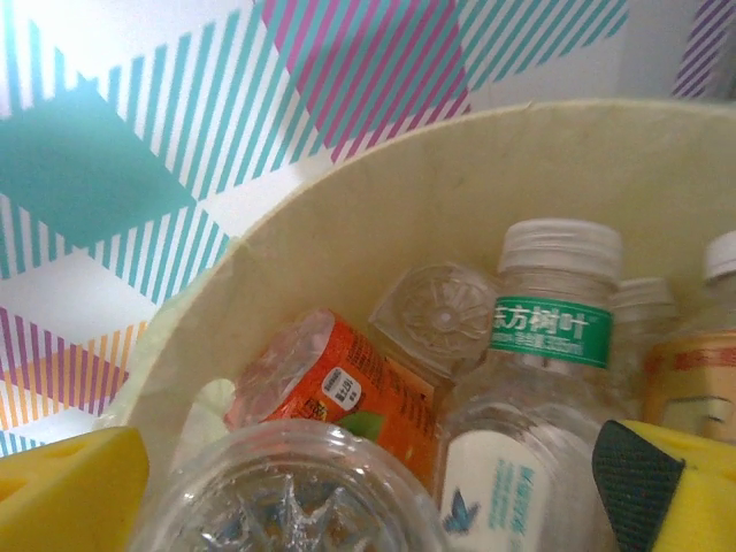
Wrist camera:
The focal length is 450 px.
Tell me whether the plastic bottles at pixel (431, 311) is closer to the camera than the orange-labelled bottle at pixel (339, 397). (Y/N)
N
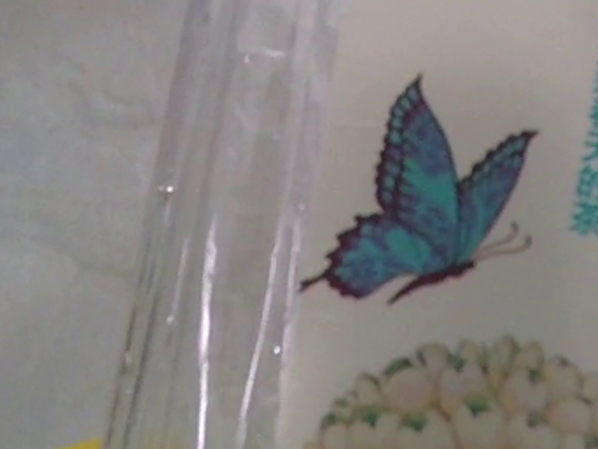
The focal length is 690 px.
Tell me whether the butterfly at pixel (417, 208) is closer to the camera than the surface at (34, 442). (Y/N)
Y
